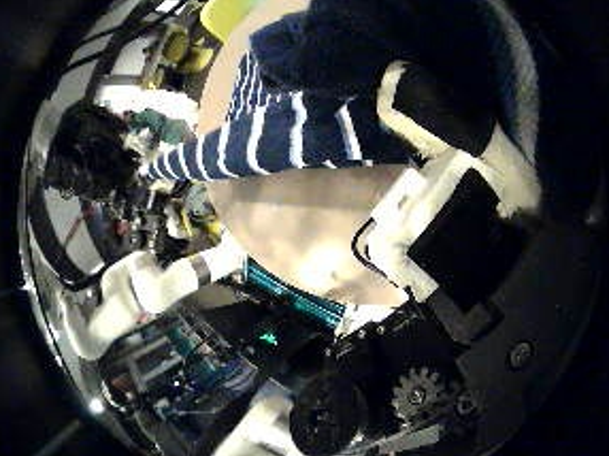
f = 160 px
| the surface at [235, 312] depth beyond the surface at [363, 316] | 0.128m |
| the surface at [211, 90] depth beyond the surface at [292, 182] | 0.068m |
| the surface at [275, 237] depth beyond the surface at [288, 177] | 0.051m |
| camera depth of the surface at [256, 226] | 0.360m |
